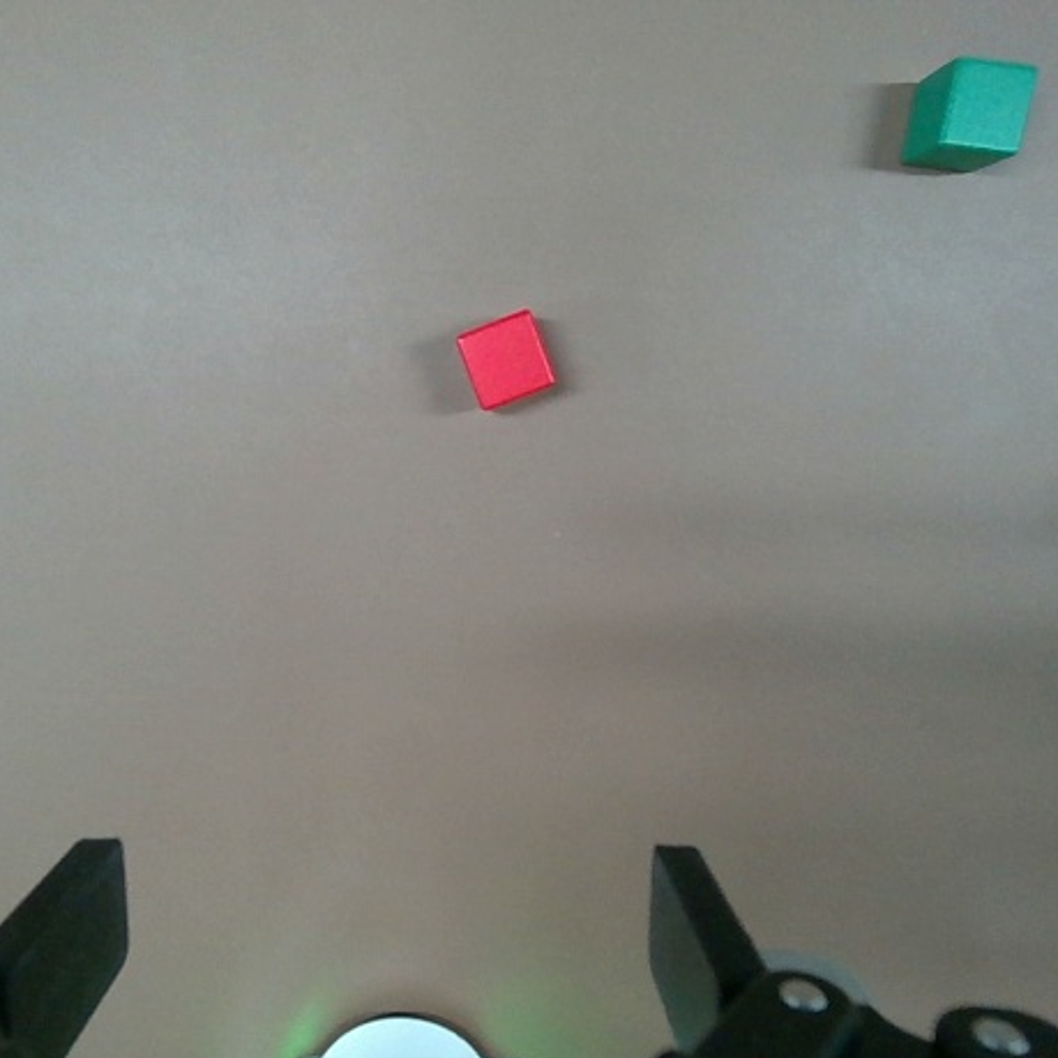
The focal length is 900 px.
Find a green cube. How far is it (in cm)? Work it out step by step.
Position in the image: (969, 121)
Edges: (913, 102), (1023, 127)
Size in pixels = sqrt((1023 - 913)^2 + (127 - 102)^2) = 113 px
Actual size: about 6.5 cm
Distance = focal length * actual size / size in pixels = 900 * 6.5 / 113 = 51.8 cm
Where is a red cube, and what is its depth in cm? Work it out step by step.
Position in the image: (508, 363)
Edges: (493, 324), (521, 397)
Size in pixels = sqrt((521 - 493)^2 + (397 - 324)^2) = 78 px
Actual size: about 4.9 cm
Distance = focal length * actual size / size in pixels = 900 * 4.9 / 78 = 56.5 cm
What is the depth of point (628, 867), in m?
0.687
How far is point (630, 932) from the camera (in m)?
0.698
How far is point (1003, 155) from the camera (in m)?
0.542
